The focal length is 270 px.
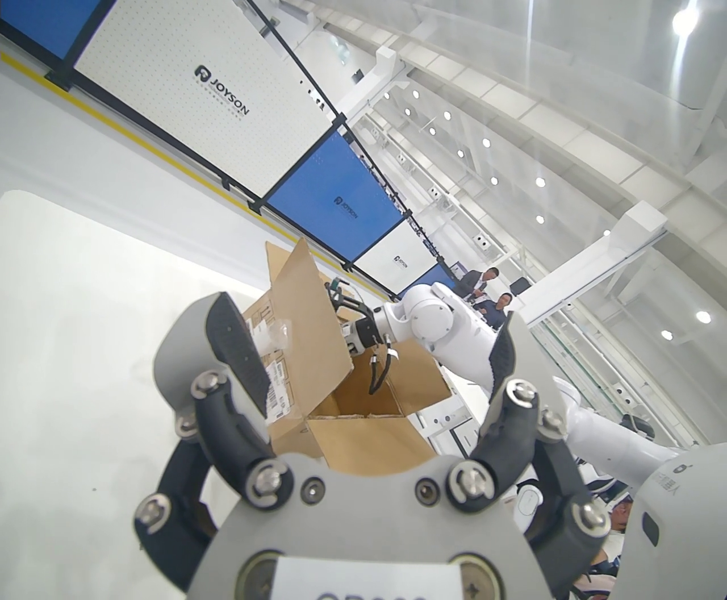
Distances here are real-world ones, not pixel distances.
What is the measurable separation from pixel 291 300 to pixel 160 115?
236.1 cm

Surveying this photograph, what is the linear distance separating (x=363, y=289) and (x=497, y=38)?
6475 mm

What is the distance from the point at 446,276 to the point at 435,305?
5.05 metres

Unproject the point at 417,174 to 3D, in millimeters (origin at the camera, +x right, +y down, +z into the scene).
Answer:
(1263, -3402, 7269)

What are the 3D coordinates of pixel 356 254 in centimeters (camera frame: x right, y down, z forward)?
(-18.0, -63.1, 377.3)

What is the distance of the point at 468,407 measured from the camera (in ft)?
5.55

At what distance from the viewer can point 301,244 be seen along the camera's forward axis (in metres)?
0.41

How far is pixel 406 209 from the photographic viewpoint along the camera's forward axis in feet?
11.61

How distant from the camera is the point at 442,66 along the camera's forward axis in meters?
6.90

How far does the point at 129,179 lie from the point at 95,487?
1.88 meters

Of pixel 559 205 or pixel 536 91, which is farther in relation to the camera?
pixel 559 205

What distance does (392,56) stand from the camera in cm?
623.0

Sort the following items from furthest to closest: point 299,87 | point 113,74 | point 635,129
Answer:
point 635,129
point 299,87
point 113,74

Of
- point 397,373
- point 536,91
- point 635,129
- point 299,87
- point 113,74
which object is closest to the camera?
point 397,373

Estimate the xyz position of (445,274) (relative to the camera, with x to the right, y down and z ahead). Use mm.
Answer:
(1449, -490, 5223)

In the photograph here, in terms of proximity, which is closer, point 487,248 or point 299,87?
point 299,87

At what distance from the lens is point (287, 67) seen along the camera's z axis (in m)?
1.89

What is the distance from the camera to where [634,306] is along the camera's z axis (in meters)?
6.95

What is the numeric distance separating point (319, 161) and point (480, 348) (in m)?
2.58

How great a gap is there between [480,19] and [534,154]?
3.33 meters

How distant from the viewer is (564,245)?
23.267 ft

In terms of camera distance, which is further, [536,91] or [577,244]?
[577,244]

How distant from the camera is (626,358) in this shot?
22.659 ft
